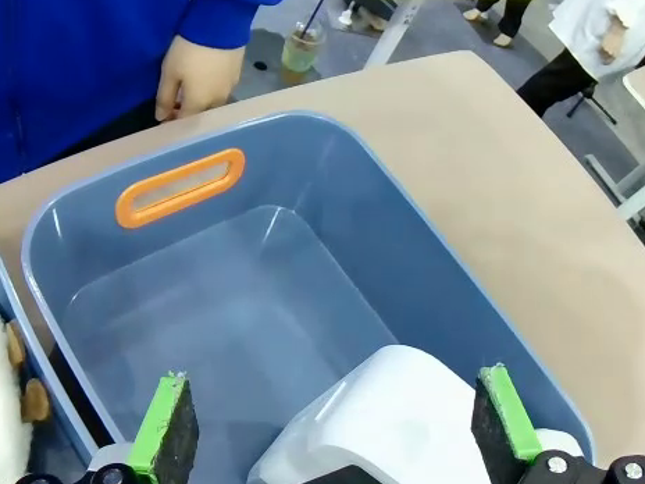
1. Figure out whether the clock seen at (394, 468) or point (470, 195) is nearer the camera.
The clock seen at (394, 468)
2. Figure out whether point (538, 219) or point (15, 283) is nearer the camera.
Point (15, 283)
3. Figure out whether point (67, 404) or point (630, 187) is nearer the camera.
Point (67, 404)
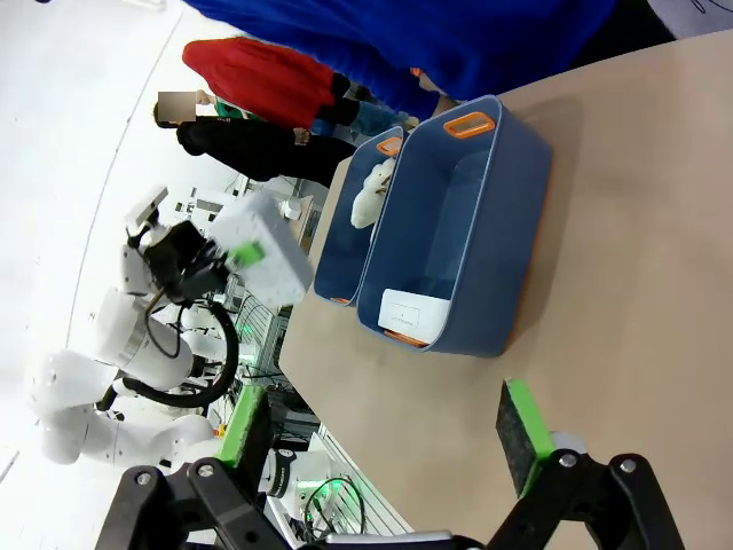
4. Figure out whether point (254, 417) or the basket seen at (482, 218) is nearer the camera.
Point (254, 417)
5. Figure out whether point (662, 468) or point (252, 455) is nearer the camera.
Point (252, 455)
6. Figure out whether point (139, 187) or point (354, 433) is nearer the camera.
Point (354, 433)
